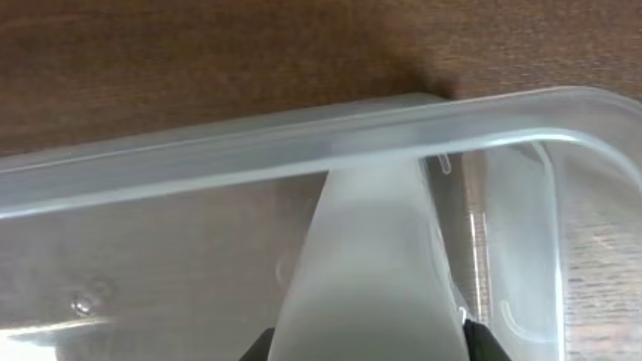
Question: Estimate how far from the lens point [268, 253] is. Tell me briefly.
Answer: The distance from the camera to point [268, 253] is 17.7 cm.

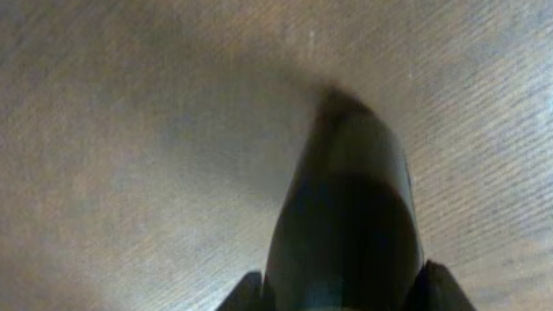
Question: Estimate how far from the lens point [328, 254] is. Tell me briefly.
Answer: The distance from the camera to point [328, 254] is 8.1 cm.

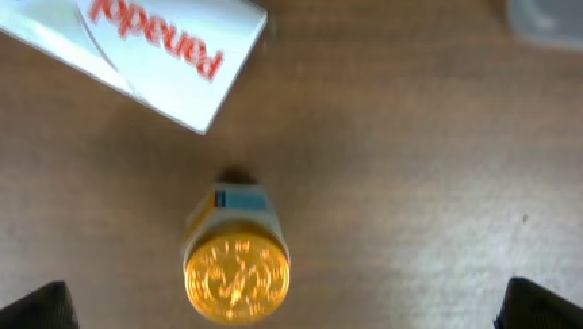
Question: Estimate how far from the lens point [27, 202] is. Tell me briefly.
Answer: The distance from the camera to point [27, 202] is 19.7 cm.

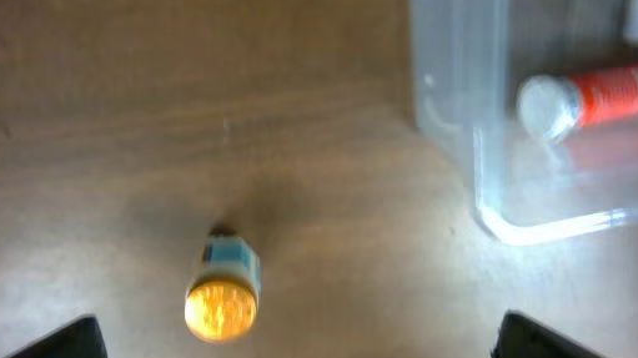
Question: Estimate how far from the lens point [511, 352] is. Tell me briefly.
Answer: The distance from the camera to point [511, 352] is 9.0 cm.

